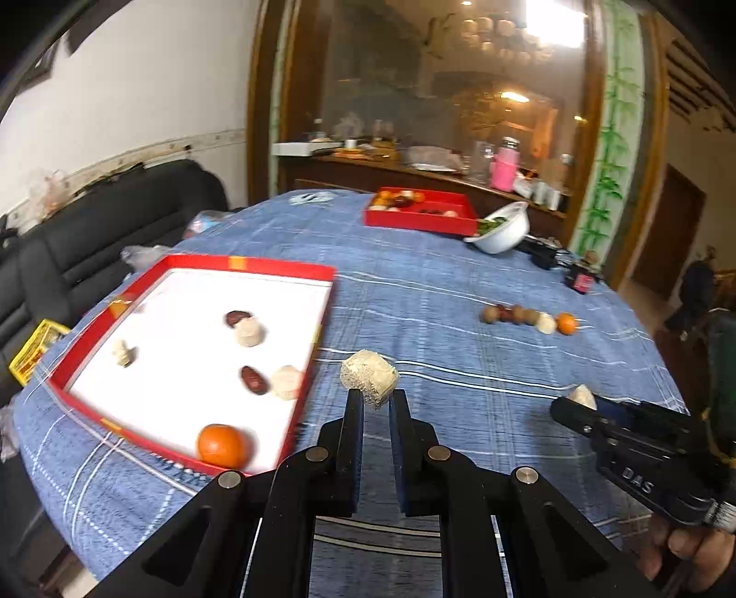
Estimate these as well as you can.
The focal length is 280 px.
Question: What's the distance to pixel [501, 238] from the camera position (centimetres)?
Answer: 45.8 cm

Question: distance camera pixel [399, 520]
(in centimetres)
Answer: 15.0 cm

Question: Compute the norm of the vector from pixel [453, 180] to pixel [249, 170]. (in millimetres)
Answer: 1068 mm

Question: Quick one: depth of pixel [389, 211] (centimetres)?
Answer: 54.0 cm

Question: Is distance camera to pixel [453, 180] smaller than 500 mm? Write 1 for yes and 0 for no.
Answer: 0

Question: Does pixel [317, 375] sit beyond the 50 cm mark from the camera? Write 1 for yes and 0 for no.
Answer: 0

